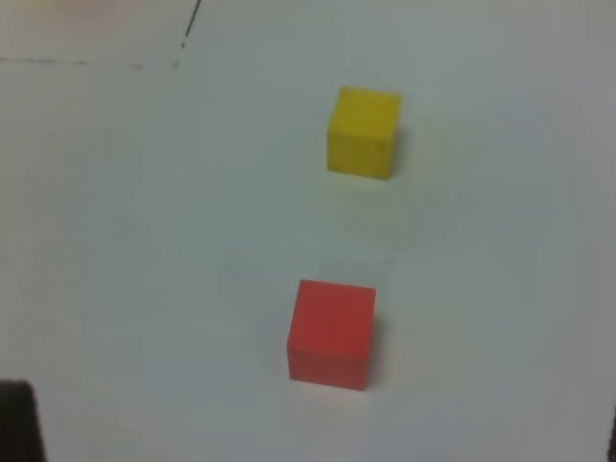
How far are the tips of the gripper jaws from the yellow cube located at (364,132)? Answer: 0.334 metres
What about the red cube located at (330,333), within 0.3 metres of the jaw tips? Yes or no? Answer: Yes
